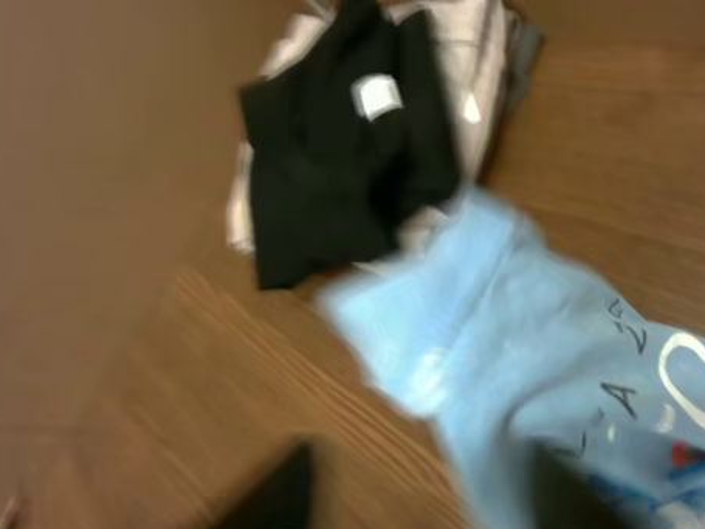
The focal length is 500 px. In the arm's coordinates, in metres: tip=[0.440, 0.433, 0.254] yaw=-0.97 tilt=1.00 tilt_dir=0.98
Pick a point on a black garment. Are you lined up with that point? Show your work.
Black garment: pixel (347, 172)
Spot straight below the gripper: (640, 511)
Offset right in the picture ≈ -0.156 m
Offset up in the picture ≈ 0.234 m
Picture right, in the arm's axes = (cos(yaw), sin(yaw)) = (cos(-0.97), sin(-0.97)) = (0.565, -0.825)
Picture up, in the arm's axes = (-sin(yaw), cos(yaw)) = (0.825, 0.565)
Move = offset right · picture right + offset up · picture up = -0.156 · (0.565, -0.825) + 0.234 · (0.825, 0.565) = (0.105, 0.261) m
Goal = tip + move = (0.440, 0.433) + (0.105, 0.261) = (0.545, 0.694) m
Distance to move = √(0.105² + 0.261²) = 0.281 m
Lined up (within 0.02 m)? 0.281 ≥ 0.02, so no
